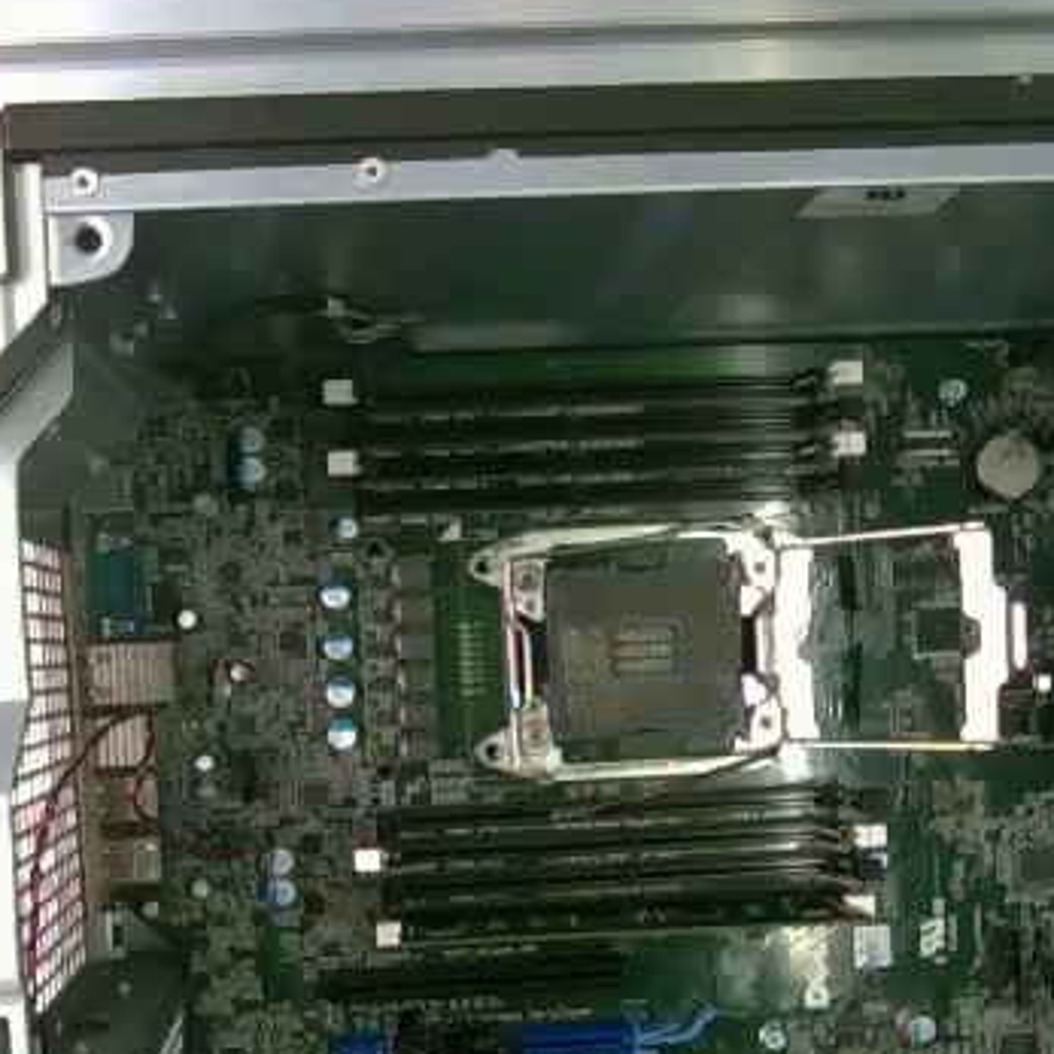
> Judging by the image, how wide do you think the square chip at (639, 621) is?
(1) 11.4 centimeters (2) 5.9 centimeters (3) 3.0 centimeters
2
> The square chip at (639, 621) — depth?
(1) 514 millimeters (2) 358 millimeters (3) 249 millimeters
2
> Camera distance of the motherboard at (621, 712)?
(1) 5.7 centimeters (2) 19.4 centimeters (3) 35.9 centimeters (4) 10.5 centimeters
3
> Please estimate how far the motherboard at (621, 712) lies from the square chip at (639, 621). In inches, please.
1.1 inches
